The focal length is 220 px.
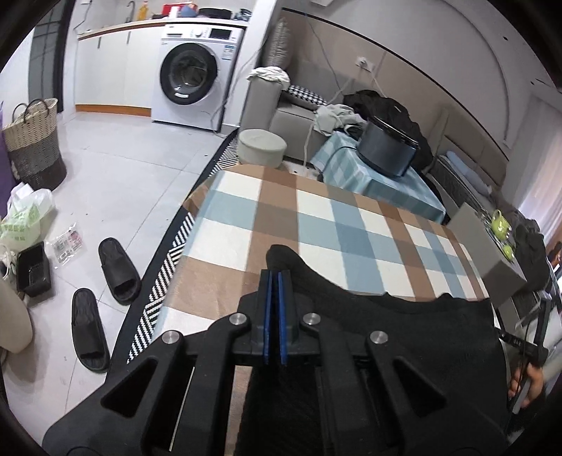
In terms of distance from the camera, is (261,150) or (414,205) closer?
(414,205)

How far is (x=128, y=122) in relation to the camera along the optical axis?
1.697m

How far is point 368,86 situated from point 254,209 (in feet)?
8.355

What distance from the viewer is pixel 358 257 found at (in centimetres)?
35.8

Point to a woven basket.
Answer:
(33, 140)

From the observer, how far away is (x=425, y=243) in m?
0.473

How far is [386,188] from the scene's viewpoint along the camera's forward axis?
99.5 centimetres

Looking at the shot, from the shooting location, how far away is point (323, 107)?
1.555m

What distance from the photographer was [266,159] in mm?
1445

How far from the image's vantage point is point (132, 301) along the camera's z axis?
0.630 meters

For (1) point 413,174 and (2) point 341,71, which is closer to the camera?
(1) point 413,174

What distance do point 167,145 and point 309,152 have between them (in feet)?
3.863

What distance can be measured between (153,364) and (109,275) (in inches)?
33.44

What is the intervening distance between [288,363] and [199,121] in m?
2.140

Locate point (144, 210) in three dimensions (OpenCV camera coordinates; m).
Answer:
(-0.686, -0.051, 1.001)

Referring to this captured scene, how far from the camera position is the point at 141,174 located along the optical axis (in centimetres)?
120.2

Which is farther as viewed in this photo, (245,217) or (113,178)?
(113,178)

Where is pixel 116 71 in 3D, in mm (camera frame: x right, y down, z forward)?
(-1728, -1623, 1464)
